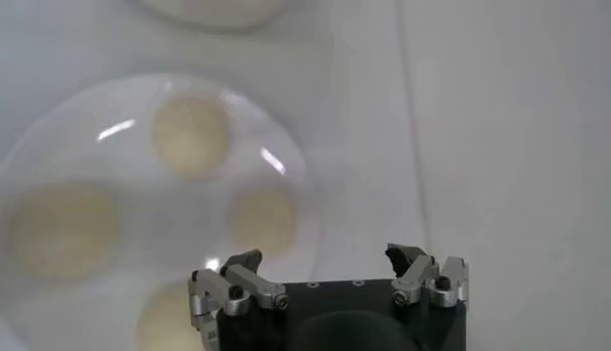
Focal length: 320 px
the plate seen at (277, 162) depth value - 16.1 inches
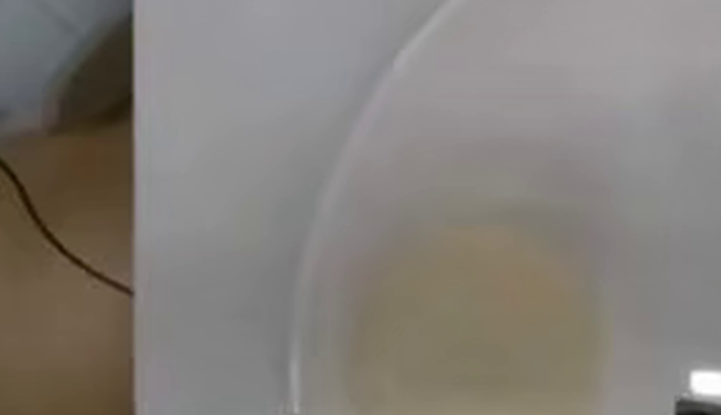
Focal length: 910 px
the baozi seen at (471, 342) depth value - 11.4 inches
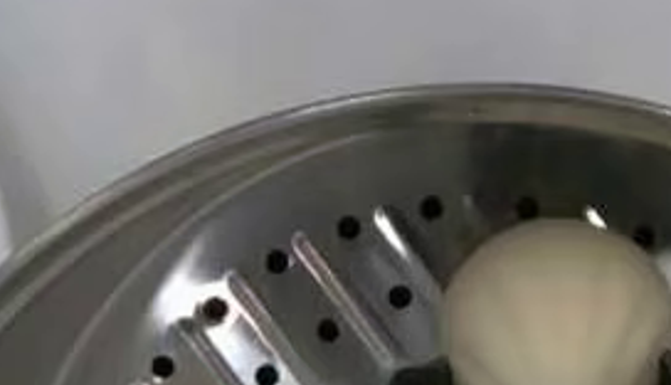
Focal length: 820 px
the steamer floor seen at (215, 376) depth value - 9.7 inches
